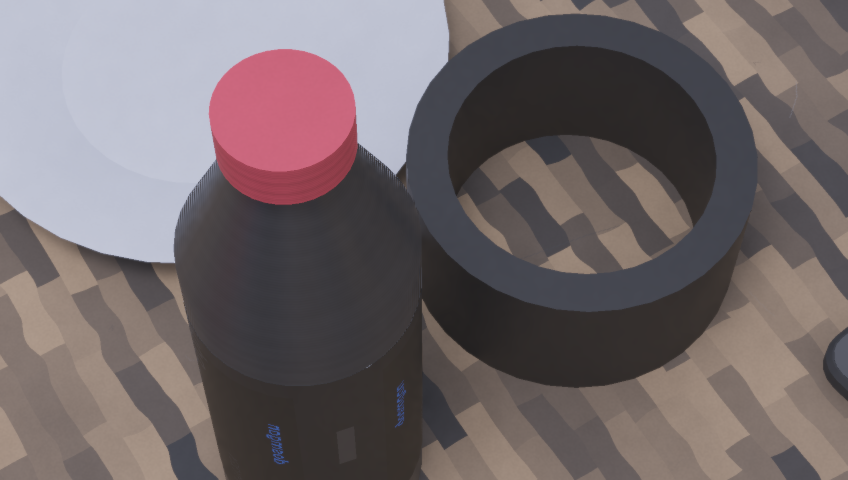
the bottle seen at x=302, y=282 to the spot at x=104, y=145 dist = 0.198 metres.
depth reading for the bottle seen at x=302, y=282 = 0.408 metres.
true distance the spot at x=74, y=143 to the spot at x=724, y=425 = 0.216 metres.
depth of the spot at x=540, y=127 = 0.589 metres.
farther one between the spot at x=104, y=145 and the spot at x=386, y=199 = The spot at x=104, y=145.
